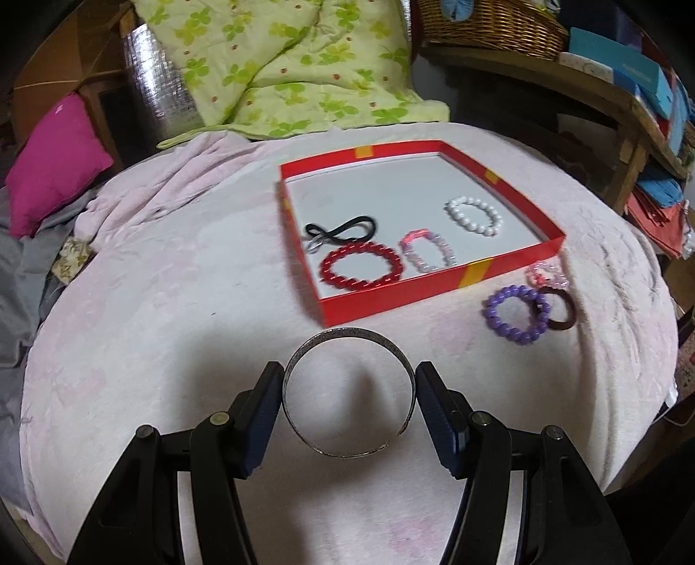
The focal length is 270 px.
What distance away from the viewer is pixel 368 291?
0.585 feet

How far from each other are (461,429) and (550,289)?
207mm

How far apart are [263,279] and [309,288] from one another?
0.05m

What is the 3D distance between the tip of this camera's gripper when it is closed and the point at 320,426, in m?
0.06

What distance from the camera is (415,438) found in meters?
0.14

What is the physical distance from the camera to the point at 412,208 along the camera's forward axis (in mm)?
279

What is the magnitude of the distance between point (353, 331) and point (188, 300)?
18.9 centimetres

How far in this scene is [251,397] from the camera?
3.57 inches

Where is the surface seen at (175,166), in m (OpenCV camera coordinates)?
(-0.339, -0.261, 0.399)

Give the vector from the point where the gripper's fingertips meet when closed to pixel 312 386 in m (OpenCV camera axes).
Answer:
(-0.024, 0.025, 0.042)

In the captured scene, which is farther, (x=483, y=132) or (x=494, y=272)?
(x=483, y=132)

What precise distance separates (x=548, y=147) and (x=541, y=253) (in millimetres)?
753

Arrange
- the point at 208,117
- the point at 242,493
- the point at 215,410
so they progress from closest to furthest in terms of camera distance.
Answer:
the point at 242,493 → the point at 215,410 → the point at 208,117

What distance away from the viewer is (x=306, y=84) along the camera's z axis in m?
0.59

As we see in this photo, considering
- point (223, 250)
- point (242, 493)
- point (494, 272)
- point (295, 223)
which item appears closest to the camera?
point (242, 493)

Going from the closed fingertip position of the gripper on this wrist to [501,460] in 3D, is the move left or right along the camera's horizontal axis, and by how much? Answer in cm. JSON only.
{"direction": "right", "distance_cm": 4.3}

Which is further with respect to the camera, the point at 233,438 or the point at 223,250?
the point at 223,250

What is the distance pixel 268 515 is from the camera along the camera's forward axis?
0.12 m

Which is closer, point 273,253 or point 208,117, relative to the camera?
point 273,253

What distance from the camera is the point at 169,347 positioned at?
20.1 cm

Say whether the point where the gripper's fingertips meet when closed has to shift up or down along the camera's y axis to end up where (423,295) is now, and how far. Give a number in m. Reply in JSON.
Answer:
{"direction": "up", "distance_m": 0.037}

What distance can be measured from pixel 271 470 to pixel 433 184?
0.35 m

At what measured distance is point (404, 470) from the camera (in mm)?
133

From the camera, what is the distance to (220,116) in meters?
0.62

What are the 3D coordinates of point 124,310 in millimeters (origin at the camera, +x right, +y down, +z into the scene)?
(-263, 14, 233)

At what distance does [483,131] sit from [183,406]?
79.1 centimetres

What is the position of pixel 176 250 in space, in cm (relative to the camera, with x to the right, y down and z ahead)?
(-22.0, -6.2, 28.9)
